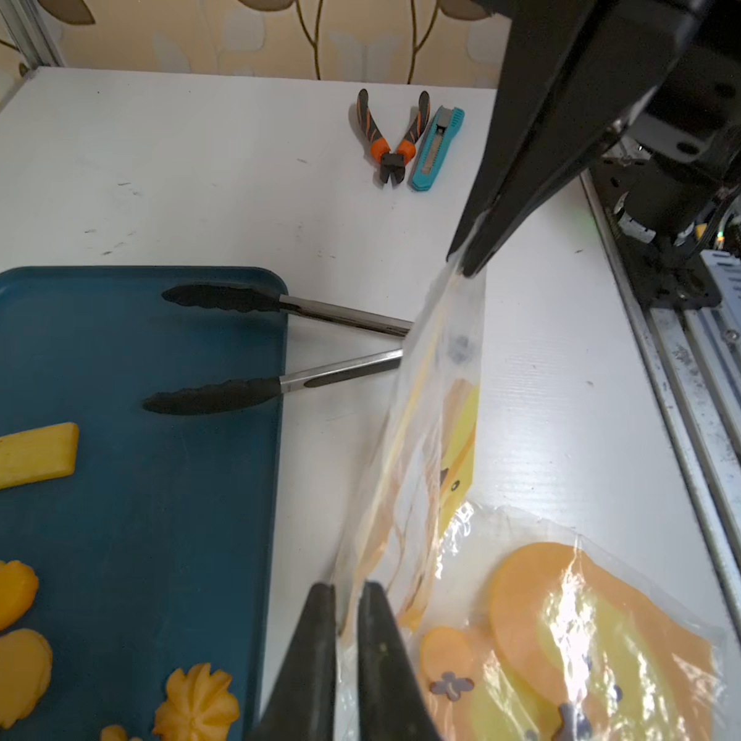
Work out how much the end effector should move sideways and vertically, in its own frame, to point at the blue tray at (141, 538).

left 130 mm, down 120 mm

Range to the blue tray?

261 mm

